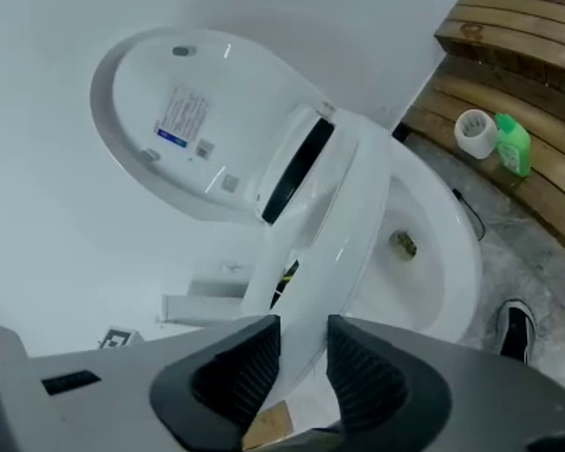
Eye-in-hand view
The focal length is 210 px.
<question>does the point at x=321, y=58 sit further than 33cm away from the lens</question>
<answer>Yes</answer>
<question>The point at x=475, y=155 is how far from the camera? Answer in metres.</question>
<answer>0.447m</answer>
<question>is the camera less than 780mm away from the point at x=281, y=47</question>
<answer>Yes</answer>
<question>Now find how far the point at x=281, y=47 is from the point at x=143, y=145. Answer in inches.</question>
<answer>17.2in</answer>
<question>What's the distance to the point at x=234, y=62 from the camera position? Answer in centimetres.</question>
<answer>37.3cm</answer>
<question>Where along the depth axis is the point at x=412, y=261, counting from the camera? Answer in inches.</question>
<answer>21.3in</answer>
